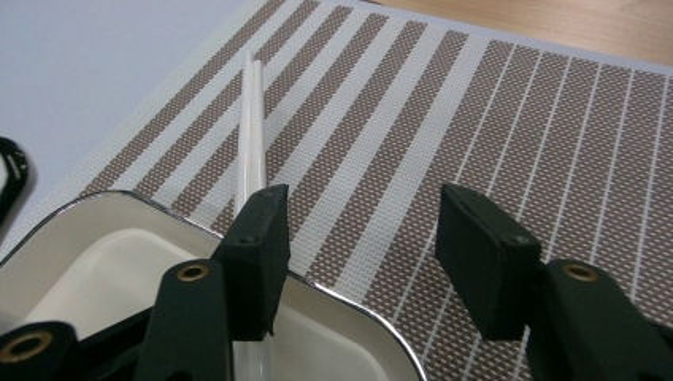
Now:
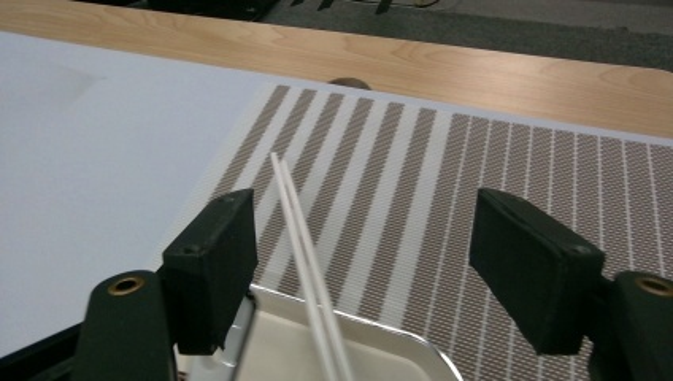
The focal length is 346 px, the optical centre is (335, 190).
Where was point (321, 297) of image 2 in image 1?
hidden
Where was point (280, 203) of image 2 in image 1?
[239, 123]
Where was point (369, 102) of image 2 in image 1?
[381, 19]
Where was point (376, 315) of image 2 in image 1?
[331, 277]
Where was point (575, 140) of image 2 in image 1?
[664, 86]
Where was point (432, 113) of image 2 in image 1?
[462, 37]
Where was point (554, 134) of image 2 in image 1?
[633, 76]
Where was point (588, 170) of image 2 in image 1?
out of view
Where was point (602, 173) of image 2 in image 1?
out of view
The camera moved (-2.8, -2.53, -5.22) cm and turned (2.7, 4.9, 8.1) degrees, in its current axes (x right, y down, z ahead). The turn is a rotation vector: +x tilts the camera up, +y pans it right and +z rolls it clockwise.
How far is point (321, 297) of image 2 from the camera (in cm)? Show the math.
Match in image 1: hidden, so can't triangulate
Estimated depth ≈ 17.1 cm
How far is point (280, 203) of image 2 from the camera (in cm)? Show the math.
Match in image 1: (239, 123)
Lens distortion: small
With the camera's turn undone = (239, 123) rotated by (-2.7, -4.9, -8.1) degrees = (200, 155)
Parallax in x = 200 - 280 = -80 px
Pixels from centre = 200 - 335 = -135 px
Depth = (focal length · move right - pixels from centre · move ahead) / parallax = (346 · (-2.8) - (-135) · (-5.22)) / (-80) = (-968.8 - 704.7) / (-80) = -1673.5 / (-80) = 20.9 cm
